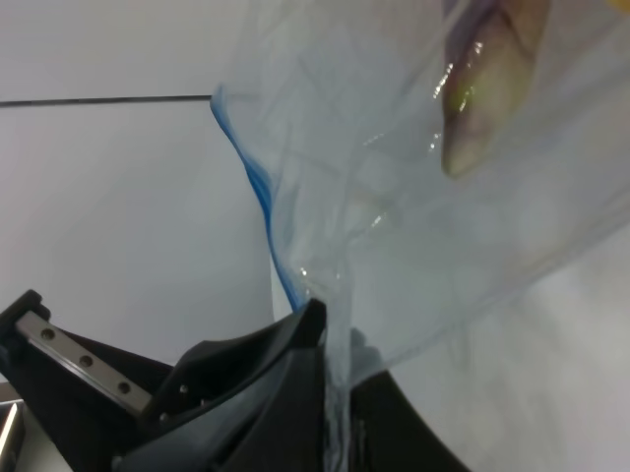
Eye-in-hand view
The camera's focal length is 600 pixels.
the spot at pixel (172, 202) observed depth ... 680 millimetres
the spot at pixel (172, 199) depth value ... 678 millimetres
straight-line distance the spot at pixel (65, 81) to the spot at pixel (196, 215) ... 198 millimetres
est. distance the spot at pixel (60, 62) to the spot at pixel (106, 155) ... 107 millimetres
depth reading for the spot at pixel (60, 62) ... 571 millimetres
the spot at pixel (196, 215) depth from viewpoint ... 697 millimetres
